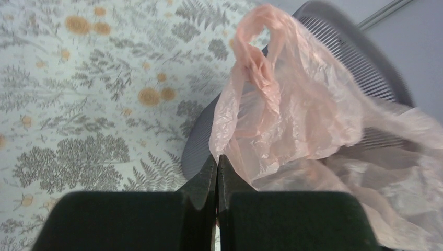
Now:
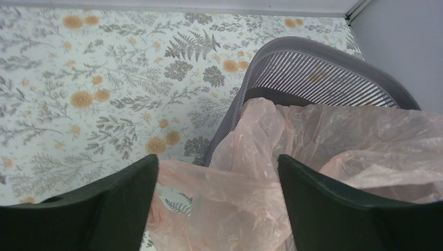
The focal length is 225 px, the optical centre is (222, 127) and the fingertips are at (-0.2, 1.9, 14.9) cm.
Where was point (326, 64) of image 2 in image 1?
[347, 45]
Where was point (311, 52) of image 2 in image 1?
[338, 28]
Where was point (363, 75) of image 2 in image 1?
[374, 64]
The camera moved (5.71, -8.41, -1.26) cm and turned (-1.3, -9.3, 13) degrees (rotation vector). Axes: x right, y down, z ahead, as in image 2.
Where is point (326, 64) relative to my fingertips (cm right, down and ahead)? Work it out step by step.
In image 1: (347, 45)
Lens distortion: small
With the camera's turn undone = (347, 45) rotated by (1.3, 9.3, -13) degrees = (375, -4)
Shift in y = -4 − 64 = -68 px
Pixels from centre = -4 − 127 = -131 px
Depth = (focal length × move down − pixels from centre × move ahead) / shift = (225 × (-8.41) − (-131) × (-1.26)) / (-68) = (-1892.25 − 165.06) / (-68) = -2057.31 / (-68) = 30.3 cm
Right of the camera = (x − centre x) × depth / focal length = (326 − 222) × 30.3 / 225 = 14.0 cm
Down from the camera = (y − centre y) × depth / focal length = (64 − 127) × 30.3 / 225 = -8.5 cm
Offset = (right, down, depth) − fingertips = (14.0, -8.5, 30.3) − (-0.2, 1.9, 14.9) = (14.2, -10.4, 15.4) cm
Between the fingers? no
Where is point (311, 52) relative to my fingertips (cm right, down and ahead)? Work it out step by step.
In image 1: (338, 28)
Lens distortion: small
With the camera's turn undone = (338, 28) rotated by (1.3, 9.3, -13) degrees = (360, -19)
Shift in y = -19 − 52 = -71 px
Pixels from centre = -19 − 127 = -146 px
Depth = (focal length × move down − pixels from centre × move ahead) / shift = (225 × (-8.41) − (-146) × (-1.26)) / (-71) = (-1892.25 − 183.96) / (-71) = -2076.21 / (-71) = 29.2 cm
Right of the camera ≈ 11.6 cm
Down from the camera ≈ -9.9 cm
Offset = (right, down, depth) − fingertips = (11.6, -9.9, 29.2) − (-0.2, 1.9, 14.9) = (11.8, -11.8, 14.3) cm
Between the fingers? no
